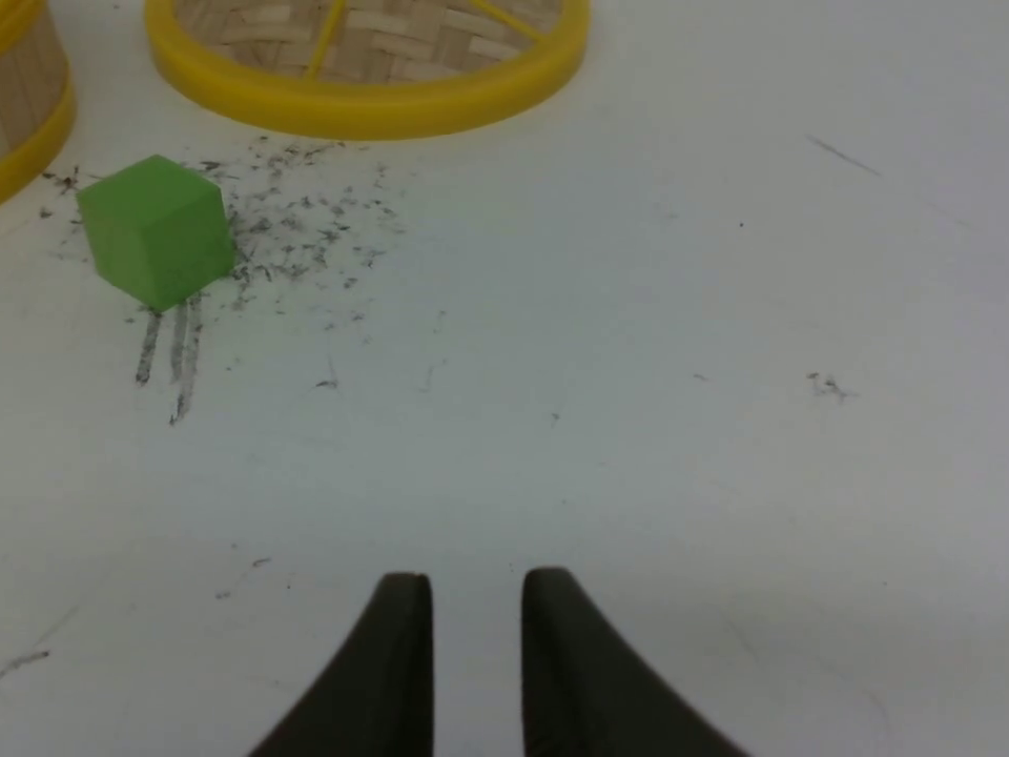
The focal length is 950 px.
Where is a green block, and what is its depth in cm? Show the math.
Pixel: (151, 211)
Edges: (95, 264), (222, 200)
Apparent span = sqrt((222 - 95)^2 + (264 - 200)^2) = 142 px
Actual span ≈ 5.1 cm
Distance = focal length * actual span / apparent span = 950 * 5.1 / 142 = 34.1 cm
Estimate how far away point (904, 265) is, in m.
0.356
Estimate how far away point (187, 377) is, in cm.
30.7
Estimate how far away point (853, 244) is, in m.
0.366
